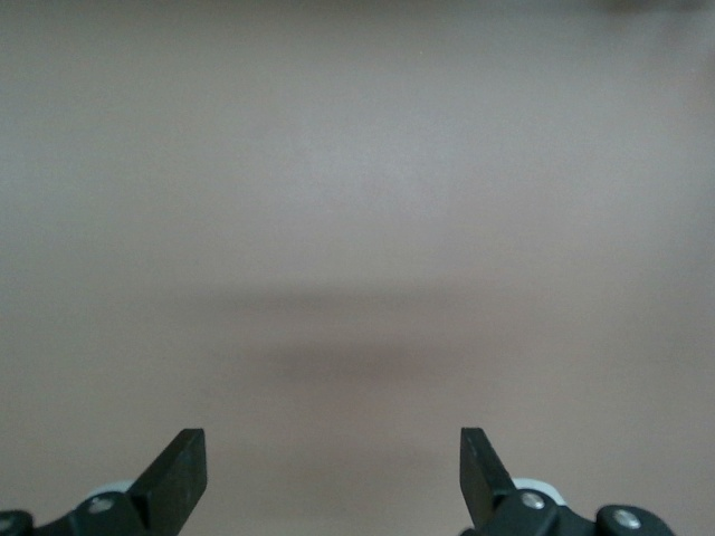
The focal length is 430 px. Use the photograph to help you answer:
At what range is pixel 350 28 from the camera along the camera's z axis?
1.679 feet

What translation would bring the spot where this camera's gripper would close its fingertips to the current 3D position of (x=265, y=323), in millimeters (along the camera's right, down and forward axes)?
(-113, 3, 395)

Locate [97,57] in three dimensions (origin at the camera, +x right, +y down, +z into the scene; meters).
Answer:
(-0.314, -0.257, 0.512)

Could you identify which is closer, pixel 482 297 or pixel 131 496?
pixel 131 496

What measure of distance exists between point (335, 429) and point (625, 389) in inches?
15.46

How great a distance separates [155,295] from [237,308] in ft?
0.344

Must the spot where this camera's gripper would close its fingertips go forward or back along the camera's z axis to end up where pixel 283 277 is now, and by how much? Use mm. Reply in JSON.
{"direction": "forward", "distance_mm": 388}

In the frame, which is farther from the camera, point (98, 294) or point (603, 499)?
point (603, 499)

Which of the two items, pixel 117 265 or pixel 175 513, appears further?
pixel 117 265

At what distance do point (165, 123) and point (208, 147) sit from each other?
0.192ft

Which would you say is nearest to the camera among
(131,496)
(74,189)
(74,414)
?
(131,496)

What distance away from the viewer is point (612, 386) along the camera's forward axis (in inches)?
22.70

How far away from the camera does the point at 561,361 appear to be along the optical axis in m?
0.571

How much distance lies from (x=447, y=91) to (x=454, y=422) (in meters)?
0.426

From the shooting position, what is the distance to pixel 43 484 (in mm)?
579

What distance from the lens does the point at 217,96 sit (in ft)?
1.706

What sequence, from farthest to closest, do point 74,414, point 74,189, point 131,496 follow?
point 74,414, point 74,189, point 131,496

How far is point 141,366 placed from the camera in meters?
0.563

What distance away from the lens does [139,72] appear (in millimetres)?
515

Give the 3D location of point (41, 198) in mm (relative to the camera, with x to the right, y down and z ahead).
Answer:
(-396, -93, 532)

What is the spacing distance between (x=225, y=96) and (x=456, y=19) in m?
0.292

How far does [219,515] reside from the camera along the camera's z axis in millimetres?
590

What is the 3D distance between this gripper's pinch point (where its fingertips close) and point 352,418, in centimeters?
43.5

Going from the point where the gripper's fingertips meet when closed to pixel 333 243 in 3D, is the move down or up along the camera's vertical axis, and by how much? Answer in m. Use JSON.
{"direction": "up", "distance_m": 0.099}

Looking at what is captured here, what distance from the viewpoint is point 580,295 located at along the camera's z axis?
1.838ft

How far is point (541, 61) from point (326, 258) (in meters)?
0.354

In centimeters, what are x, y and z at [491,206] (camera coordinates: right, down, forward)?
(16.3, -8.4, 54.3)
